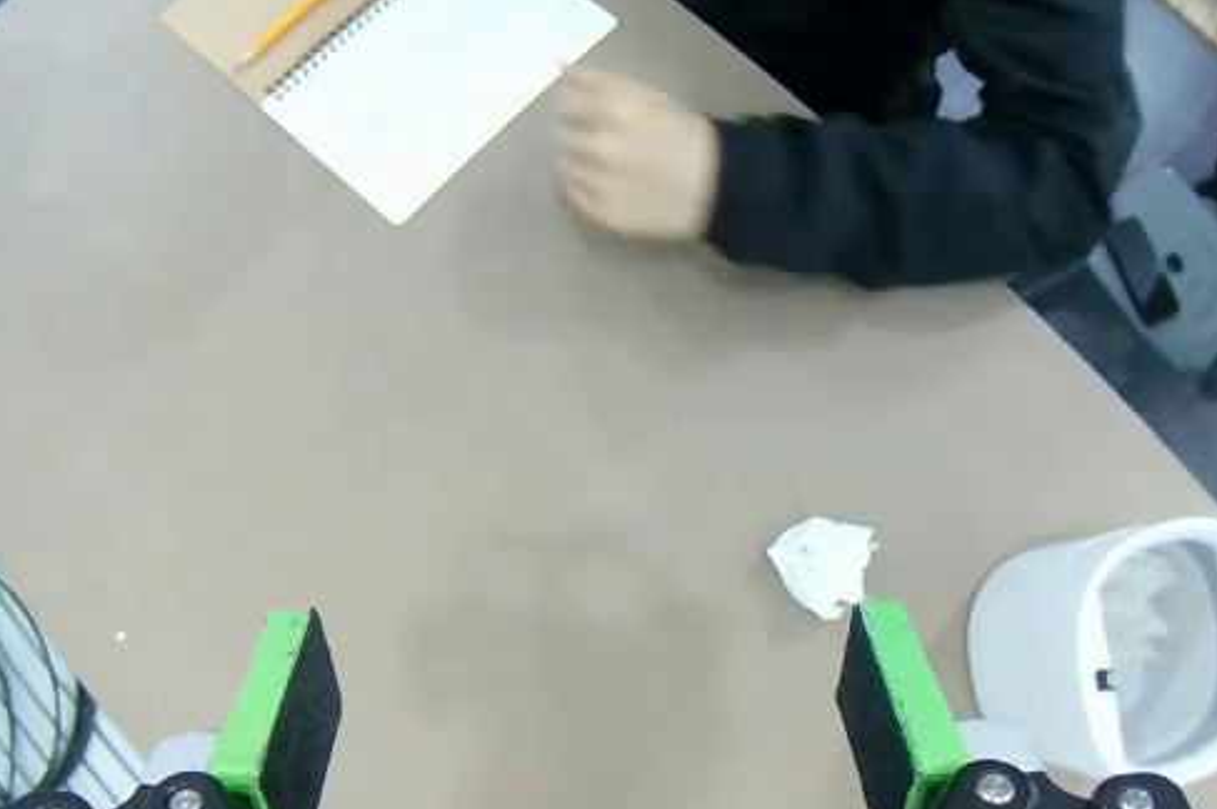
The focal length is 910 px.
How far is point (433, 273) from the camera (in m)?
0.537
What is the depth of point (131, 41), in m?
0.554
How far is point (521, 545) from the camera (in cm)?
50.8
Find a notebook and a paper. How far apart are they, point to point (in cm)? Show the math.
Notebook: pixel (448, 36), depth: about 57.1 cm
Paper: pixel (820, 555), depth: about 51.1 cm
Gap across the image: about 41.3 cm
Depth gap = 57.1 - 51.1 = 6.0 cm
Total distance = sqrt(gap across the image^2 + depth gap^2) = sqrt(41.3^2 + 6.0^2) = 41.7 cm
